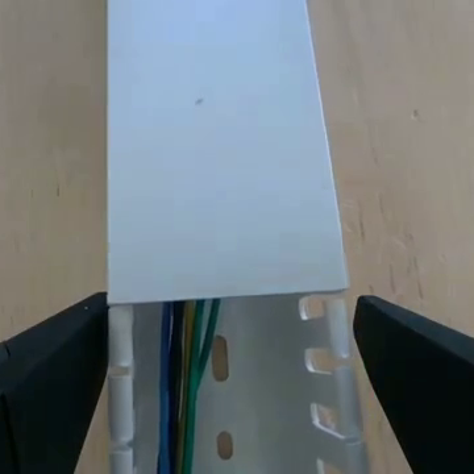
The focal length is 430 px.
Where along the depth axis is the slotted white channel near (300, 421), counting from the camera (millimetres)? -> 124
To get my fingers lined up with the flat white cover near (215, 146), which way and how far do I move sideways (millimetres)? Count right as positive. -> -6
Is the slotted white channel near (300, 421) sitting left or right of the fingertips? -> right
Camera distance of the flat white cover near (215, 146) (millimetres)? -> 97
